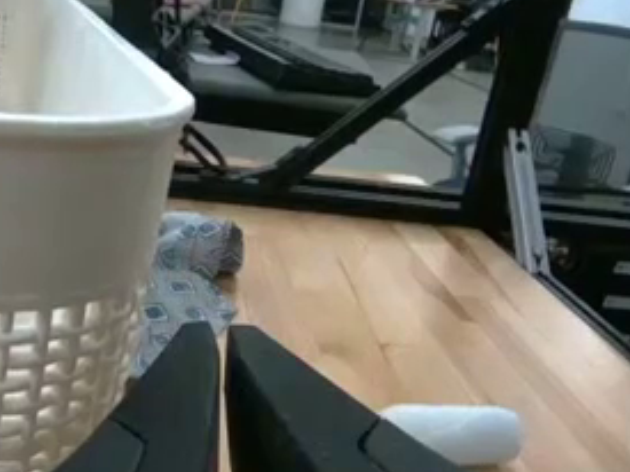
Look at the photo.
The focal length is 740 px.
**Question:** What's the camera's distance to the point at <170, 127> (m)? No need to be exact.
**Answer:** 0.11 m

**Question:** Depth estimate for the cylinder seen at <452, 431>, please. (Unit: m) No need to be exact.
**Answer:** 0.43 m

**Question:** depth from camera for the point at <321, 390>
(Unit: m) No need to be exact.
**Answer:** 0.08 m

